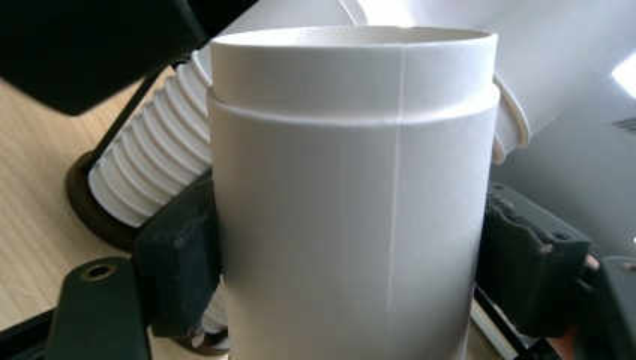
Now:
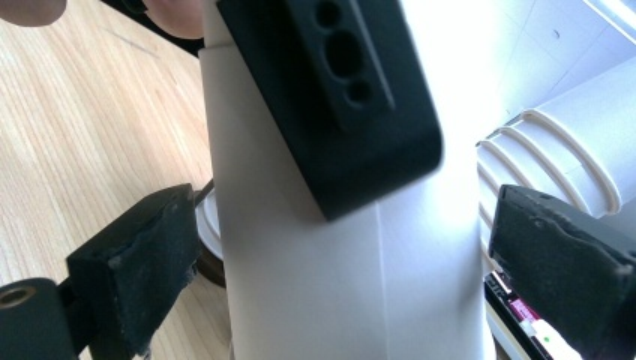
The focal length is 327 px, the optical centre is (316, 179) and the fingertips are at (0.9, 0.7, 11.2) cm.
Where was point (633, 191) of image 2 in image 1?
[541, 120]
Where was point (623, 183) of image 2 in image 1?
[532, 113]
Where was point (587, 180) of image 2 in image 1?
[500, 113]
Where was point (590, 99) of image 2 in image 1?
[506, 25]
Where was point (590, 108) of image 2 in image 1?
[504, 33]
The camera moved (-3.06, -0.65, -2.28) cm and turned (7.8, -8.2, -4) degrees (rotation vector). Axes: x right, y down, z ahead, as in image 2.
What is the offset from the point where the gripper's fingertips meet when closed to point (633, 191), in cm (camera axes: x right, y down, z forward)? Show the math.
In image 1: (541, 120)
Lens distortion: small
Without the rotation = (541, 120) rotated by (-7.8, 8.2, 4) degrees = (617, 180)
Shift in x = 617 - 633 = -16 px
Pixels from centre = 617 - 316 = 301 px
Depth = (focal length * move right - pixels from centre * move ahead) / shift = (327 * (-3.06) - 301 * (-2.28)) / (-16) = (-1000.62 - (-686.28)) / (-16) = -314.34 / (-16) = 19.6 cm
Right of the camera: about 19.2 cm
Down from the camera: about 0.7 cm
From the fingertips = (right, down, depth) - fingertips = (19.2, 0.7, 19.6) - (0.9, 0.7, 11.2) = (18.3, 0.0, 8.4) cm
Is that point where the fingertips would close? no
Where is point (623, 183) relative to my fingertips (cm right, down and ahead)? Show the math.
In image 1: (532, 113)
Lens distortion: small
Without the rotation = (532, 113) rotated by (-7.8, 8.2, 4) degrees = (605, 172)
Shift in x = 605 - 623 = -18 px
Pixels from centre = 605 - 316 = 289 px
Depth = (focal length * move right - pixels from centre * move ahead) / shift = (327 * (-3.06) - 289 * (-2.28)) / (-18) = (-1000.62 - (-658.92)) / (-18) = -341.7 / (-18) = 19.0 cm
Right of the camera: about 18.0 cm
Down from the camera: about 0.2 cm
From the fingertips = (right, down, depth) - fingertips = (18.0, 0.2, 19.0) - (0.9, 0.7, 11.2) = (17.1, -0.5, 7.8) cm
Is that point where the fingertips would close? no
